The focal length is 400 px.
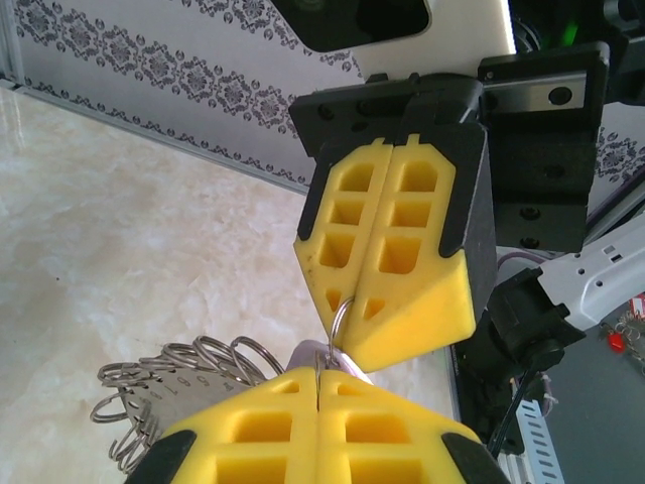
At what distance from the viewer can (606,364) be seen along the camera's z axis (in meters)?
0.591

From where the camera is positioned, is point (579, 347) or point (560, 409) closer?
point (560, 409)

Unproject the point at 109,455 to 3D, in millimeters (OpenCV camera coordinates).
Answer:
(-161, 163, 305)

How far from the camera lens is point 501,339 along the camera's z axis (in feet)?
1.452

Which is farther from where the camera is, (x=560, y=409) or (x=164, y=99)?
(x=164, y=99)

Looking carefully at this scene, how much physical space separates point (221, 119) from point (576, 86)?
61.2 cm

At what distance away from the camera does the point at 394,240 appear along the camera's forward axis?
0.106m

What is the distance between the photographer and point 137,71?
61.6 centimetres

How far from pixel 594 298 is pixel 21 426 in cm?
49.8

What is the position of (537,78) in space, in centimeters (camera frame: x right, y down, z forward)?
(6.6, -5.0, 11.7)

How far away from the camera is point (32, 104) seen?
556 millimetres

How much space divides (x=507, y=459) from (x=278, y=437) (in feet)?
1.495

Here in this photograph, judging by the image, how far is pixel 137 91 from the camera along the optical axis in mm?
638

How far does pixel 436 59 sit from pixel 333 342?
3.90 inches

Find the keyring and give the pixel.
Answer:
[194,352]

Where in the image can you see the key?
(302, 353)

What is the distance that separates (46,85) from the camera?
0.647 m

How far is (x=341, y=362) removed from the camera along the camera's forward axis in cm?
9.9

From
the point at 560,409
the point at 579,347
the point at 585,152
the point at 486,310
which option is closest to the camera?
the point at 585,152
